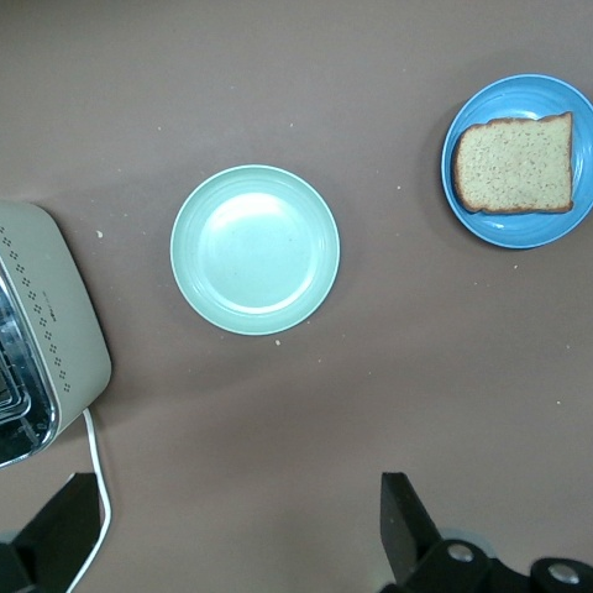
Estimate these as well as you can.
Prompt: Hmm, which would you say is smaller in real life, the bread slice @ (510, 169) or the blue plate @ (524, 95)?
A. the blue plate
B. the bread slice
Response: B. the bread slice

Prompt: State which way the bread slice must move sideways for it to be horizontally centred in the photo.
A. left
B. right
Response: A. left

Prompt: Assuming the camera doesn't move, which way should the blue plate @ (524, 95) be pushed sideways so it sits in the horizontal centre of the image?
A. left
B. right
Response: A. left

